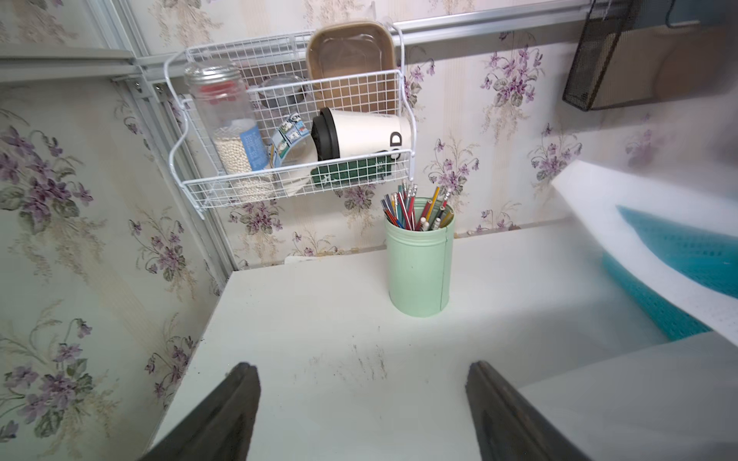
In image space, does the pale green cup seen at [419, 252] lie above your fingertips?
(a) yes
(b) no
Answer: (a)
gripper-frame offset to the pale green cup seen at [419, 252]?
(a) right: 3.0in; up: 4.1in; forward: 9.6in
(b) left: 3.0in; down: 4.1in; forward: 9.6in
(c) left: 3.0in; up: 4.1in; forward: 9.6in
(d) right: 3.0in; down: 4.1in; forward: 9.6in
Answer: (d)
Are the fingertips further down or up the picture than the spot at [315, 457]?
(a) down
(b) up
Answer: (b)
